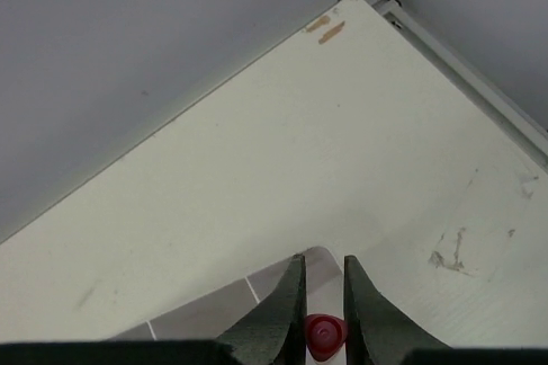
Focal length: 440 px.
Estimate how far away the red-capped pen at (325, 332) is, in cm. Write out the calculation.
Actual span ≈ 1.3 cm
Endpoints: (325, 314), (325, 361)
Span in the image = 361 - 314 = 47 px
Depth = focal length · actual span / span in the image = 440 · 1.3 / 47 = 12.2 cm
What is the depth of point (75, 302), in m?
0.372
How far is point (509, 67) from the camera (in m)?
0.357
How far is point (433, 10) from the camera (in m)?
0.409
